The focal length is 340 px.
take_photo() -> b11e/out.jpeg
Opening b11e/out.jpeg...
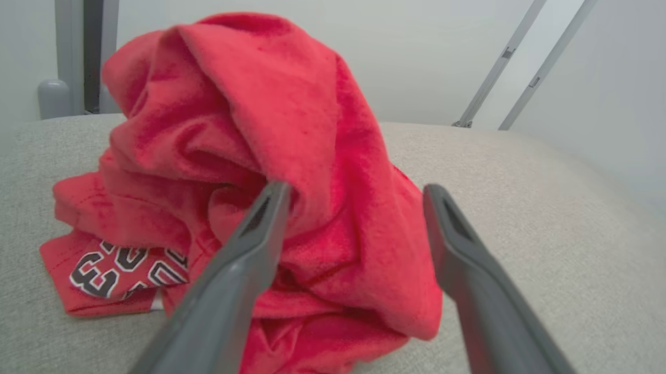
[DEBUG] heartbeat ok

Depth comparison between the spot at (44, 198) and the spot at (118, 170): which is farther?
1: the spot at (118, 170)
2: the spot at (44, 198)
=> 2: the spot at (44, 198)
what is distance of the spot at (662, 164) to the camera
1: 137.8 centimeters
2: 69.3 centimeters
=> 2: 69.3 centimeters
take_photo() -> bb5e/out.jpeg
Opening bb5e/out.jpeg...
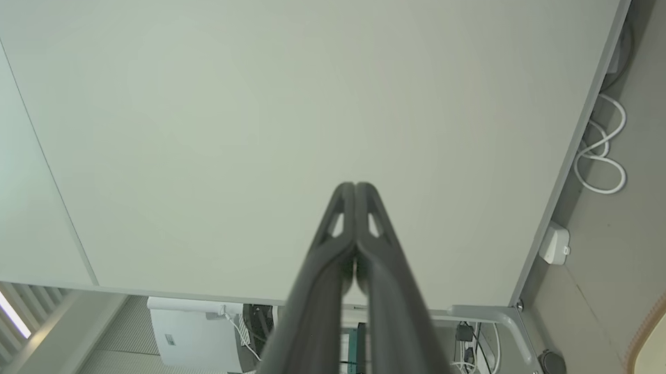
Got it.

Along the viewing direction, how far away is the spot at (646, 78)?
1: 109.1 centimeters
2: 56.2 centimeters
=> 2: 56.2 centimeters
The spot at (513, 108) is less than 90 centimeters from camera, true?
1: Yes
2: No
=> 1: Yes
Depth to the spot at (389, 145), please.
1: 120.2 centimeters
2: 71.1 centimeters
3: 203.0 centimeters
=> 2: 71.1 centimeters
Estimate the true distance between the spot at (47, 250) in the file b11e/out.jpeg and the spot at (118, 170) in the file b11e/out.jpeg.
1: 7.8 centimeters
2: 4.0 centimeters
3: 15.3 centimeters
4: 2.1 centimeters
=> 1: 7.8 centimeters
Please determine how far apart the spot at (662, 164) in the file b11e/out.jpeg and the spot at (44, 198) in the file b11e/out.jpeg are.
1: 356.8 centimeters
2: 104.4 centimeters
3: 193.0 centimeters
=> 2: 104.4 centimeters
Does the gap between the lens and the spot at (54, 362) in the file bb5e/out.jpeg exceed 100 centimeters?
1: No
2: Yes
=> 2: Yes
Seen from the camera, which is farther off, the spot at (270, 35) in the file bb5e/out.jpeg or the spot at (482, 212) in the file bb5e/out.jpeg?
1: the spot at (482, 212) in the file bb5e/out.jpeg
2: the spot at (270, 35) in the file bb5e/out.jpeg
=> 1: the spot at (482, 212) in the file bb5e/out.jpeg
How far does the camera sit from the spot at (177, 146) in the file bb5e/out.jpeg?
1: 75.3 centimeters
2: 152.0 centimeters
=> 1: 75.3 centimeters
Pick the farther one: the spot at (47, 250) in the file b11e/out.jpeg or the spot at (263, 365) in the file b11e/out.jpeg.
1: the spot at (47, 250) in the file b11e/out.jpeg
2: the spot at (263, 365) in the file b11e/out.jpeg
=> 1: the spot at (47, 250) in the file b11e/out.jpeg
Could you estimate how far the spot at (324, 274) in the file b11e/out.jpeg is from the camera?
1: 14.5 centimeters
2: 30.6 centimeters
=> 1: 14.5 centimeters
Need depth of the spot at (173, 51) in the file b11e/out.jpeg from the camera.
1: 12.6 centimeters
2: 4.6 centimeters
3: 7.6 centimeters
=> 1: 12.6 centimeters
